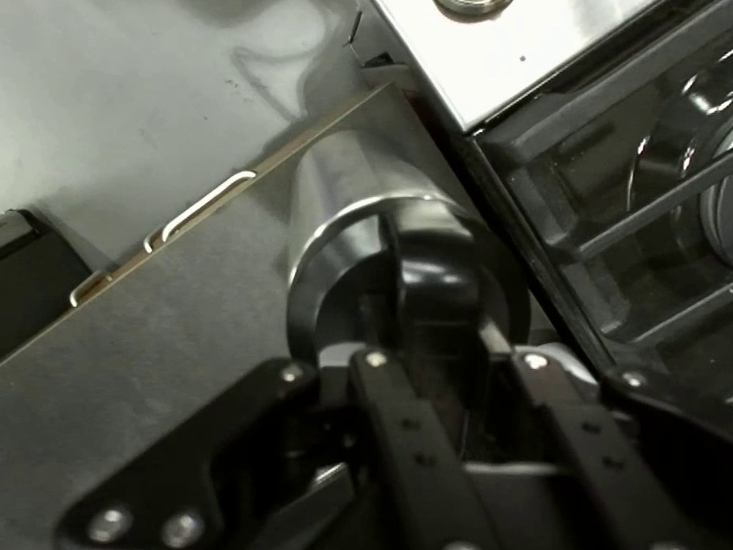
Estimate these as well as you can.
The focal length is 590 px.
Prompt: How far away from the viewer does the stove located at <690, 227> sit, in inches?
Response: about 14.1 inches

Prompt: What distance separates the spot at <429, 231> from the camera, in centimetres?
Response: about 16.0 centimetres

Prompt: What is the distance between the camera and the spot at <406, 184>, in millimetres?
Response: about 200 millimetres

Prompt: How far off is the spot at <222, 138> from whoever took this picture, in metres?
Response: about 1.237 metres

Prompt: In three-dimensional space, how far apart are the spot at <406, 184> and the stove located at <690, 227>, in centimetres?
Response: about 23.4 centimetres

